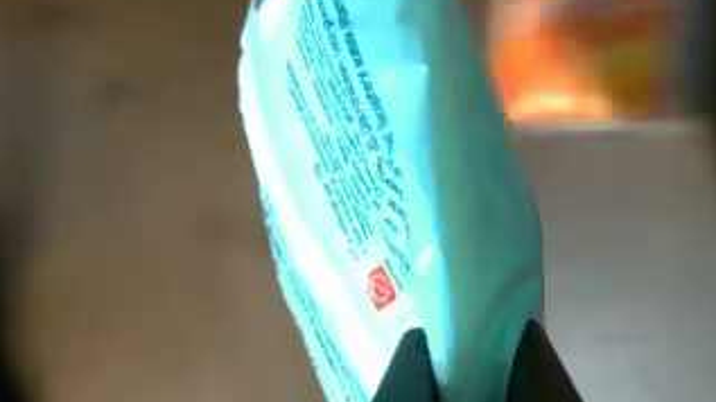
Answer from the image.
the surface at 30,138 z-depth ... 0.443 meters
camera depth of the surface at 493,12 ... 0.239 meters
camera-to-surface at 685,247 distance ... 0.197 meters
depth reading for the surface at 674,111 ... 0.174 meters
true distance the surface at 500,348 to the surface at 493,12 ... 0.177 meters
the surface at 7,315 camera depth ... 0.445 meters
